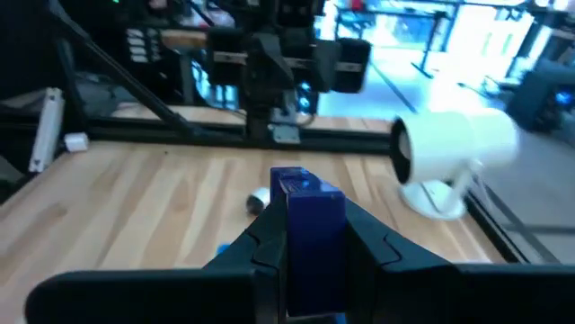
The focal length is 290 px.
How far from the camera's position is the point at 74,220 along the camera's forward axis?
409 mm

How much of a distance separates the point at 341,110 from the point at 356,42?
101.93 inches

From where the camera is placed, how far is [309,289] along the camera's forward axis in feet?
0.265

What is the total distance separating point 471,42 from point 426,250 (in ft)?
15.956

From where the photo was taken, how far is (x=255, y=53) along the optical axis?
0.298m

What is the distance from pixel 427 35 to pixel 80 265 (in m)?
4.616

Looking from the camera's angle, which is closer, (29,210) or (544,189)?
(29,210)

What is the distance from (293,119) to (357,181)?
0.211 meters

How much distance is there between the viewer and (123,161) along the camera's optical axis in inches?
21.02

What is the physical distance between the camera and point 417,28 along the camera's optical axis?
393.9cm

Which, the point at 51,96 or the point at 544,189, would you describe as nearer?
the point at 51,96

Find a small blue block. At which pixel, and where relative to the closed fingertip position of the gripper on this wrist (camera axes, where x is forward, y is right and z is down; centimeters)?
(309,216), offset (-2.8, -0.4, -0.3)

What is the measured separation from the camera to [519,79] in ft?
9.753

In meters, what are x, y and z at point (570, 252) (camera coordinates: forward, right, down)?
(1.533, 1.507, 0.492)

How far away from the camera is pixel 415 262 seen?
6.0cm

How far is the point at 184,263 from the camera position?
36.6 centimetres

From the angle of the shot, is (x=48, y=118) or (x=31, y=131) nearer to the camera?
(x=48, y=118)

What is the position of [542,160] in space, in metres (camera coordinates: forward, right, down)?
(2.325, 2.062, 0.012)
